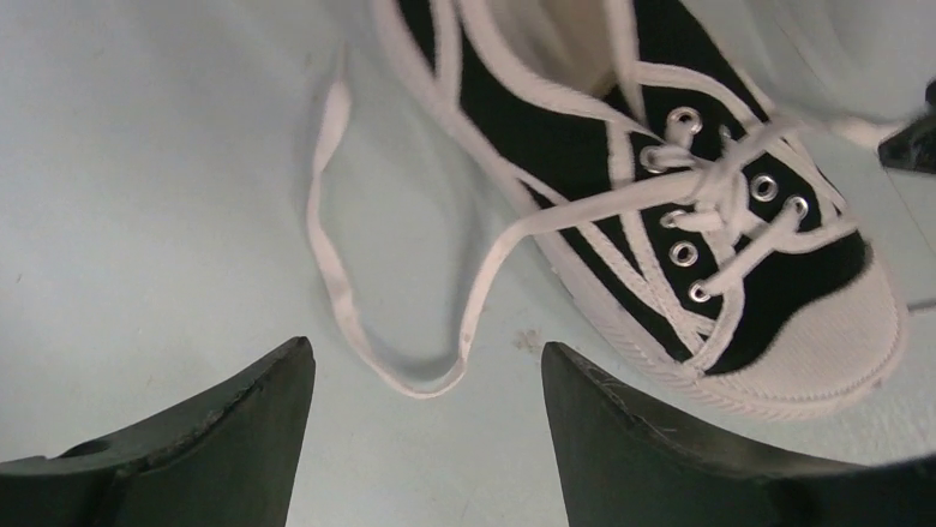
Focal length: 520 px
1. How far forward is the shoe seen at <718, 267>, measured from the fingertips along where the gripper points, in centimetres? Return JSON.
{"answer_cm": 3.7}
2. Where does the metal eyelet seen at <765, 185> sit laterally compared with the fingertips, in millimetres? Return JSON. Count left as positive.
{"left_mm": -114}
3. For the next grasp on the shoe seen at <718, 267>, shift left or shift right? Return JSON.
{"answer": "right"}
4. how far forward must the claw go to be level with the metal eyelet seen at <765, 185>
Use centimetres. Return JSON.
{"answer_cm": 5.3}
